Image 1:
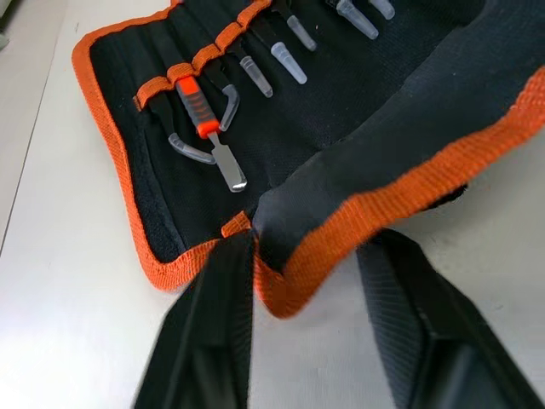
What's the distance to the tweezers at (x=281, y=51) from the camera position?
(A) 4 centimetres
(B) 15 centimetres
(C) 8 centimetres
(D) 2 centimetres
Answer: B
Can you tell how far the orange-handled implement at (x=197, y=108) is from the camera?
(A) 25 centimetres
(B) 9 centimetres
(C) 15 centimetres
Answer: C
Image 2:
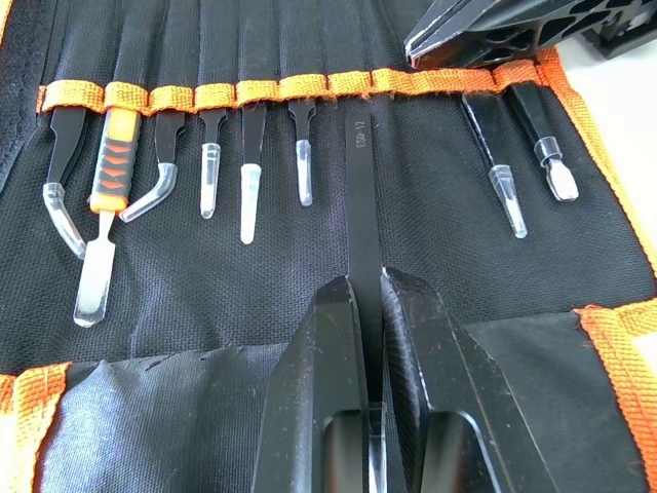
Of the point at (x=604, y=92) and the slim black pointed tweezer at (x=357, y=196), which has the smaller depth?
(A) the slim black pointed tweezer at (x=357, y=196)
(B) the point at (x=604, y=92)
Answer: A
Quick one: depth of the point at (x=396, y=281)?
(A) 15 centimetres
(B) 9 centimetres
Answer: B
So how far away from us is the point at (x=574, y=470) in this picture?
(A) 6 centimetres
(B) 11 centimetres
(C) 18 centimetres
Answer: B
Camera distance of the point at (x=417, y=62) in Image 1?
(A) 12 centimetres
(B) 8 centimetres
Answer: A
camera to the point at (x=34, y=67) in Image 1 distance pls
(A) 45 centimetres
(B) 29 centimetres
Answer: B
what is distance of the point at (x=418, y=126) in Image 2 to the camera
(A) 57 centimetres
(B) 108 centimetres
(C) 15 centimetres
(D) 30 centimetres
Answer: C
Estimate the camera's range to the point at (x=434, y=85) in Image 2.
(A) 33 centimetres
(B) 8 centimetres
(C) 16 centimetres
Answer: C
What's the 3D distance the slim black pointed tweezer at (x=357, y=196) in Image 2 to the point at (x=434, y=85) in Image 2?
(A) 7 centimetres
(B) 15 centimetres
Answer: A
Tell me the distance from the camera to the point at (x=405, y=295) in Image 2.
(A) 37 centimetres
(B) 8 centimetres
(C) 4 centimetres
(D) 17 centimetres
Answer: B
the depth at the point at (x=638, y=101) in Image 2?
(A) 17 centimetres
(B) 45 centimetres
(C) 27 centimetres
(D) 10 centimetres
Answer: A
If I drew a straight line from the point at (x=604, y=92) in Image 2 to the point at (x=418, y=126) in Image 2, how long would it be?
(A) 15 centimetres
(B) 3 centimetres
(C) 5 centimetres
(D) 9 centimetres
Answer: D
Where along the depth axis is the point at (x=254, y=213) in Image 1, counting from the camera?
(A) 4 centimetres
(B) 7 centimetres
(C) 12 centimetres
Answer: C
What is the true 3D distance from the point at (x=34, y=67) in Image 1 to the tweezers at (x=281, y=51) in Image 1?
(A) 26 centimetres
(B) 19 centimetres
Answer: A
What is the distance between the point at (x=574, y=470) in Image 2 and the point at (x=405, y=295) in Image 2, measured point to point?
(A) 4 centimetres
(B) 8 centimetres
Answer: B
